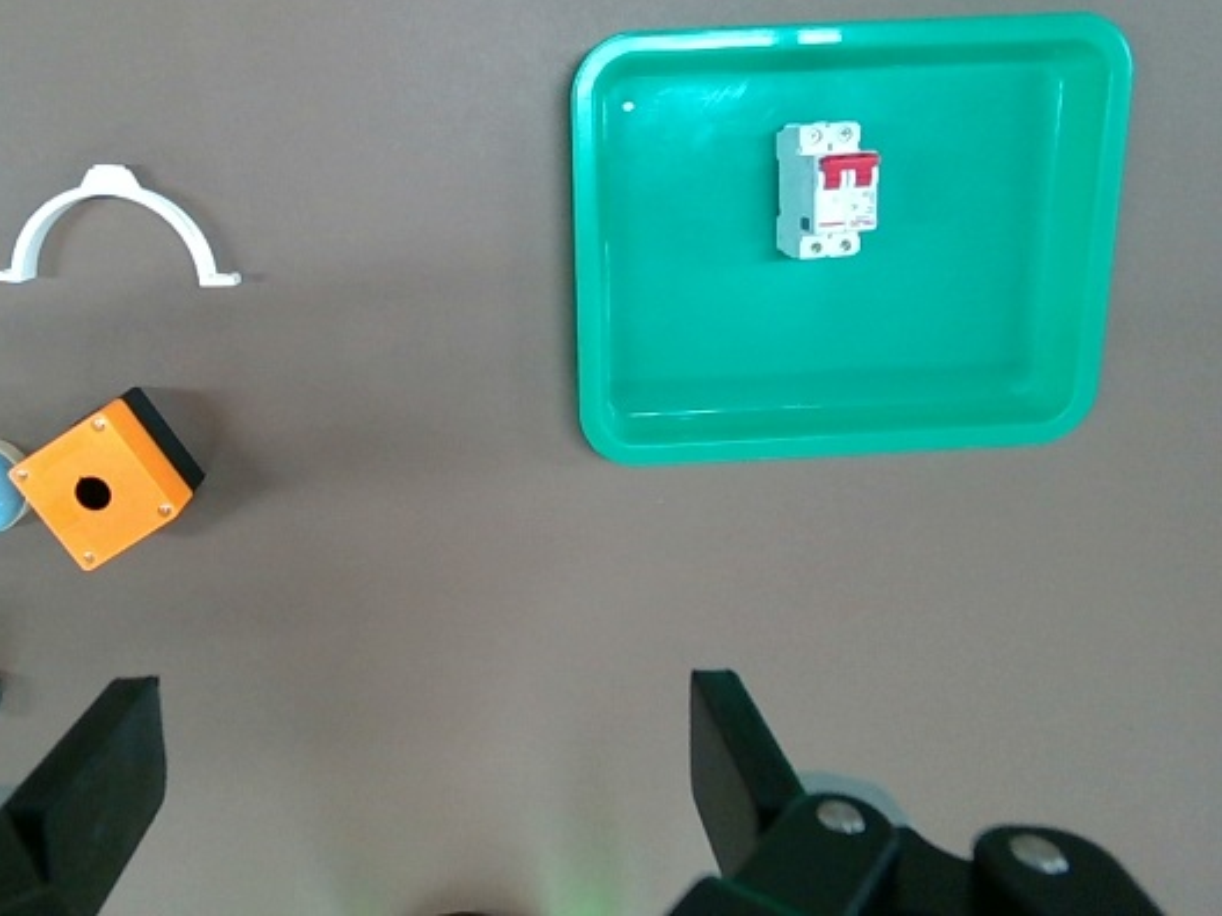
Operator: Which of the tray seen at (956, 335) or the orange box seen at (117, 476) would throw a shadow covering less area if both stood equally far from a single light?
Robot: The orange box.
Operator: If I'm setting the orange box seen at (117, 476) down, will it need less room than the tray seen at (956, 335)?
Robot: Yes.
